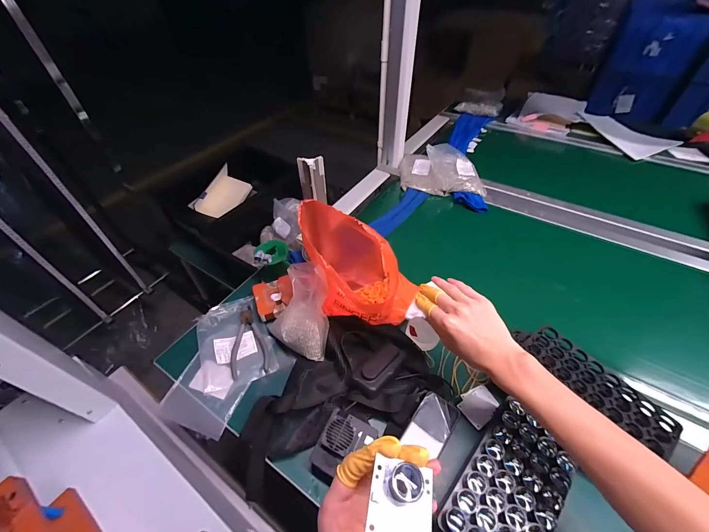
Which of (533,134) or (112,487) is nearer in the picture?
(112,487)

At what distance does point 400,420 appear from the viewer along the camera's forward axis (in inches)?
17.81

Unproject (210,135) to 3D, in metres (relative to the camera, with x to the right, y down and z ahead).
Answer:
(-0.737, -0.668, 1.548)

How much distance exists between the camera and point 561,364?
1.496 ft

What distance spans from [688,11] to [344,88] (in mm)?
1950

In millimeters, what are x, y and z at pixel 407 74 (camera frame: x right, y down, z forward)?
(139, -499, 788)

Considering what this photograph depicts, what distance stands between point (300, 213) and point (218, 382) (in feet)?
1.02

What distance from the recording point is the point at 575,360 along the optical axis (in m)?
0.46

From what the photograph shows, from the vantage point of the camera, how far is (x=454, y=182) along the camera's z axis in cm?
86.3

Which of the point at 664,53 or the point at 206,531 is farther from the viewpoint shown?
the point at 664,53

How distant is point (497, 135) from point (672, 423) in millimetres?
1089

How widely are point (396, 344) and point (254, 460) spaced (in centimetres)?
28.1

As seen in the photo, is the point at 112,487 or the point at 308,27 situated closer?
the point at 112,487

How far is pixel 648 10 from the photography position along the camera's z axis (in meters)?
1.53

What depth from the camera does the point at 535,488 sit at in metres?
0.35

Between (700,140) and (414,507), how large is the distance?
1565 mm

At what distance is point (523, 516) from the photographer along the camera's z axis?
338 millimetres

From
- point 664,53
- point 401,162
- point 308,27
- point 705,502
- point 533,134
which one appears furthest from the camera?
point 308,27

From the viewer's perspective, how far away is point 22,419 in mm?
472

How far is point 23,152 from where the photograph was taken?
2.596ft

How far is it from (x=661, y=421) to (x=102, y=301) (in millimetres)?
1661

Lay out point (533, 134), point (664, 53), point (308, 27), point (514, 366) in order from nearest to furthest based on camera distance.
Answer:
point (514, 366) < point (533, 134) < point (664, 53) < point (308, 27)

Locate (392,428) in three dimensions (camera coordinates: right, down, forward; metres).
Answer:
(0.057, 0.245, 0.454)
